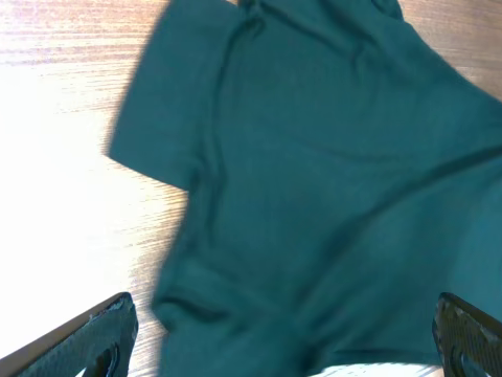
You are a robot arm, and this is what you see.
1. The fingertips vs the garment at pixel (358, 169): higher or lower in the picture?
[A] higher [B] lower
B
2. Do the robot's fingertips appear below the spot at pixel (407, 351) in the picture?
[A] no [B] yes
A
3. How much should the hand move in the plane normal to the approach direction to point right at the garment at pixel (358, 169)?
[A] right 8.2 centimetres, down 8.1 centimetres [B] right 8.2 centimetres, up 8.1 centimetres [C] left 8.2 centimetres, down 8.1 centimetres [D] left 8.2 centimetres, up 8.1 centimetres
A
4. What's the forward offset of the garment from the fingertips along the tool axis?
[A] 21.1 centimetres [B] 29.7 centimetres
B
